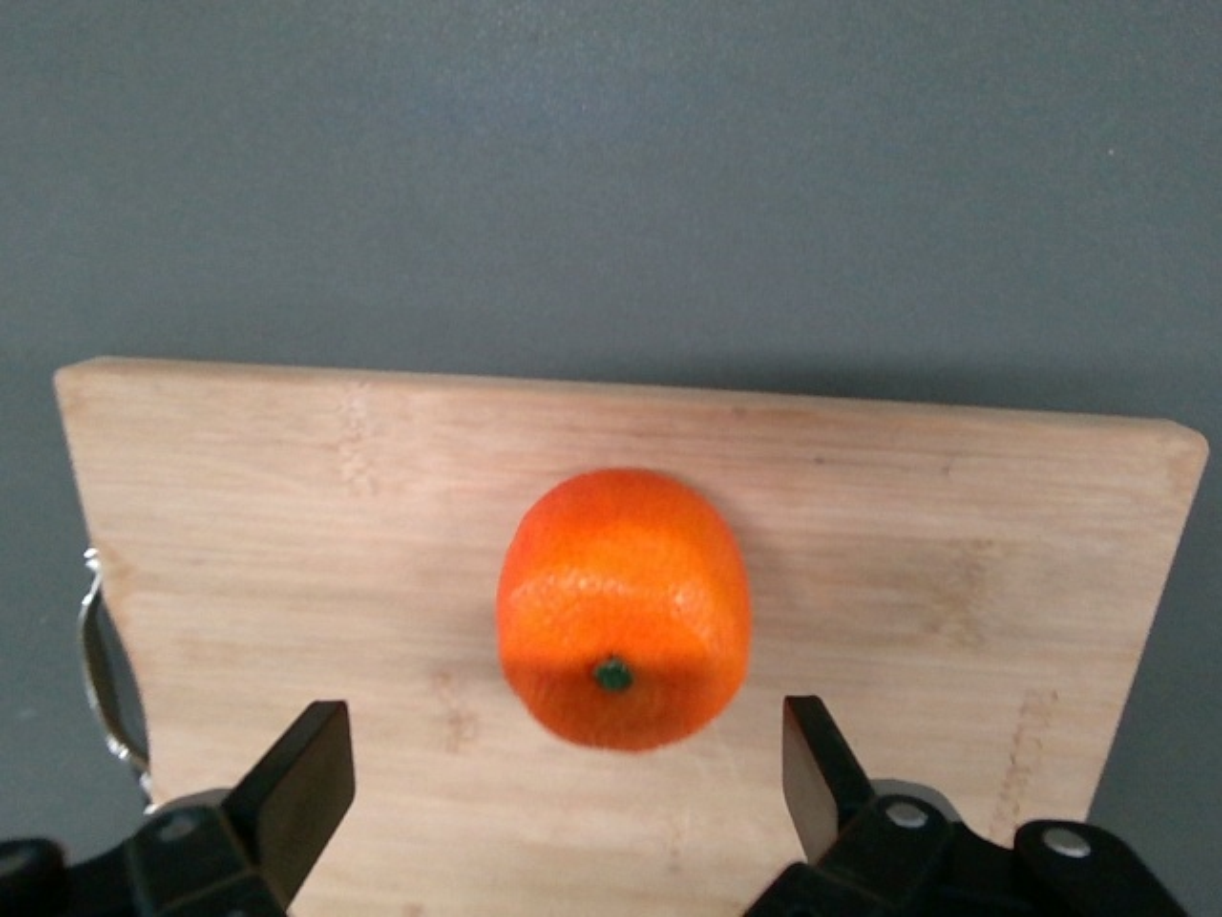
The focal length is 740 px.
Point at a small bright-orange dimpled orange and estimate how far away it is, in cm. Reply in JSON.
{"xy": [621, 593], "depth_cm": 16.8}
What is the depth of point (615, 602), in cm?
16.8
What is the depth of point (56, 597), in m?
0.259
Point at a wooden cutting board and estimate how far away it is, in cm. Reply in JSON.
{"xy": [302, 526], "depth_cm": 22.9}
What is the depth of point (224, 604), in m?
0.241
